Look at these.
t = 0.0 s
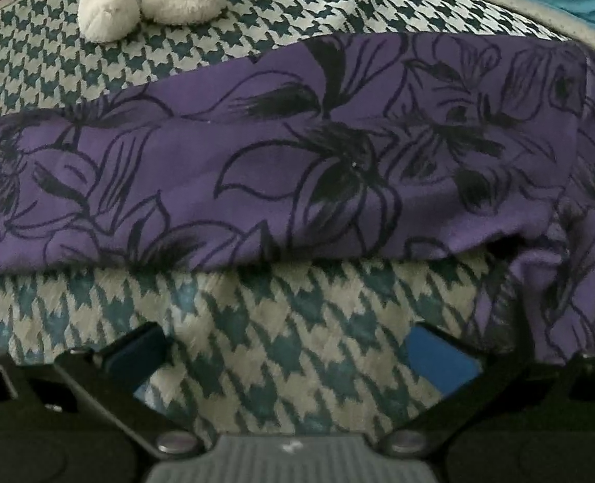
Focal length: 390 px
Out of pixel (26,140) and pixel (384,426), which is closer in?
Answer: pixel (384,426)
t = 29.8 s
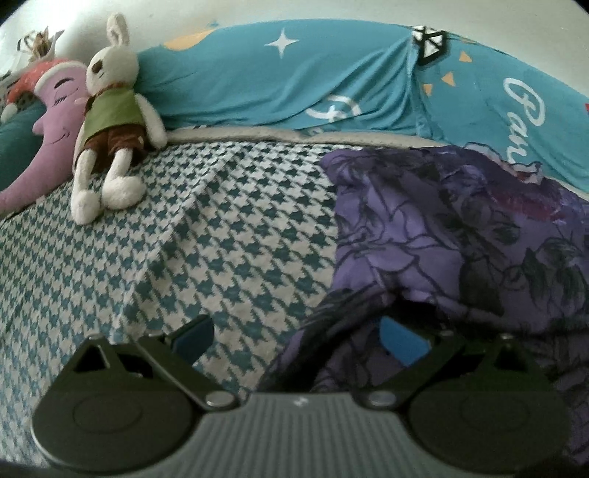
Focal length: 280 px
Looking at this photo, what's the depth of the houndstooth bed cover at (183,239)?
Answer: 23.9 cm
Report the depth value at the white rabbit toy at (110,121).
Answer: 30.0 cm
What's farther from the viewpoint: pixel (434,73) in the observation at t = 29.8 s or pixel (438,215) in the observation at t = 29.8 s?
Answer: pixel (434,73) in the observation at t = 29.8 s
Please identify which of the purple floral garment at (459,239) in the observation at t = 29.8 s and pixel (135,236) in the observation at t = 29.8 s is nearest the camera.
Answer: the purple floral garment at (459,239) in the observation at t = 29.8 s
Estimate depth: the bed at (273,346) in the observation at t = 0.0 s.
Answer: 15.6 cm
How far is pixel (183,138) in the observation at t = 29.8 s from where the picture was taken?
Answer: 37.7 cm
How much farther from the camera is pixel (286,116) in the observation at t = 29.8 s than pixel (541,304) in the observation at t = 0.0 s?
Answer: 21.5 cm
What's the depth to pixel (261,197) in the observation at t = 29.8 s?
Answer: 27.4 cm
